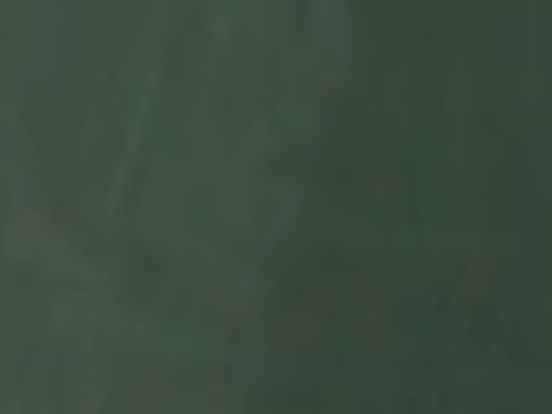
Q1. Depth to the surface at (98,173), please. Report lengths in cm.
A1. 41 centimetres

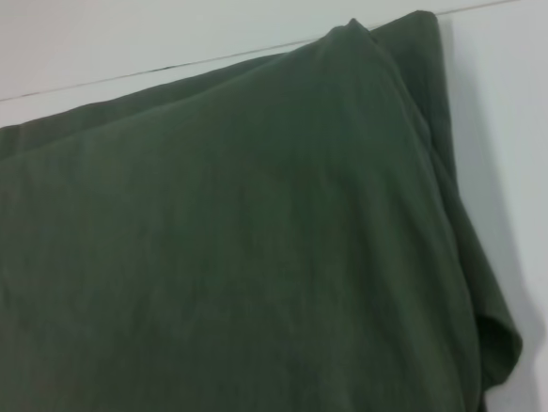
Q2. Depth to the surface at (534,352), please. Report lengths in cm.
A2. 20 centimetres

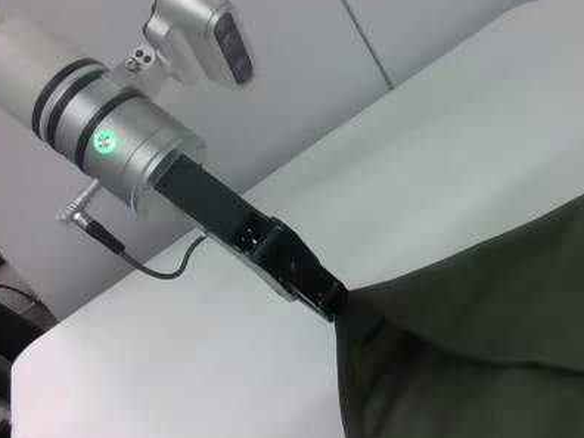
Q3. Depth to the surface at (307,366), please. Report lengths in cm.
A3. 56 centimetres

